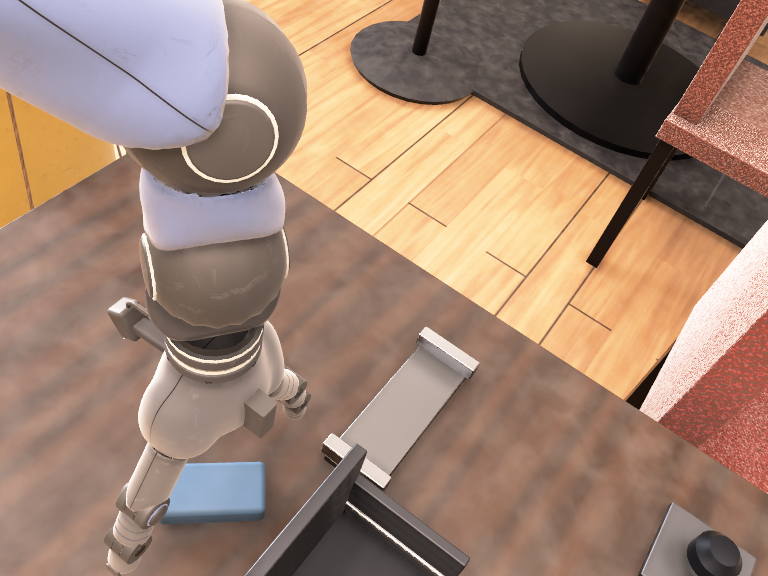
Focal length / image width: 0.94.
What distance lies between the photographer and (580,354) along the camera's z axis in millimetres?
1826

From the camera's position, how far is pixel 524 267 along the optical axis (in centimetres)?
198.1

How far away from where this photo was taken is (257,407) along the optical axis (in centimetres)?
46.7

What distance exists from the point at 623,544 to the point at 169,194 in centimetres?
56.3

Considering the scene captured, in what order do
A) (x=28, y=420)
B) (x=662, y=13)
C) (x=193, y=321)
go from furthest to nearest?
(x=662, y=13)
(x=28, y=420)
(x=193, y=321)

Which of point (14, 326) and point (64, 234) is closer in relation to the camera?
point (14, 326)

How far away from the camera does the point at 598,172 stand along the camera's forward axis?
230.4cm

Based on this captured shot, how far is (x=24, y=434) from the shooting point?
65.0cm

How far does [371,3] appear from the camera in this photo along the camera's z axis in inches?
105.66

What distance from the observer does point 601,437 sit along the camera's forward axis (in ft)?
2.500

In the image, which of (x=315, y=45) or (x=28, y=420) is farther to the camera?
(x=315, y=45)

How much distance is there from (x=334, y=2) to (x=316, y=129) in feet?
2.385

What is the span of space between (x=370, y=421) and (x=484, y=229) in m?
1.397

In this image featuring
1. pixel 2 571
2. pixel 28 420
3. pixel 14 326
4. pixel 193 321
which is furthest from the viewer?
pixel 14 326

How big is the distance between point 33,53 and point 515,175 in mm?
2045

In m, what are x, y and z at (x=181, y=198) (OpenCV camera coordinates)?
(-0.092, -0.041, 0.330)

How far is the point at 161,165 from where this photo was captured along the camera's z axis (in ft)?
1.019

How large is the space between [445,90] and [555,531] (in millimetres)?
1900

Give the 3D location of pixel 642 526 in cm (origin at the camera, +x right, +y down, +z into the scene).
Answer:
(25.1, 23.2, 70.7)

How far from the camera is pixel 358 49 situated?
95.78 inches

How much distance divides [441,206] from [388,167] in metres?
0.203

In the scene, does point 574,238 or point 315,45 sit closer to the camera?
point 574,238

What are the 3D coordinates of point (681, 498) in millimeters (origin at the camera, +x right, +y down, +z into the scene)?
(300, 212, 734)
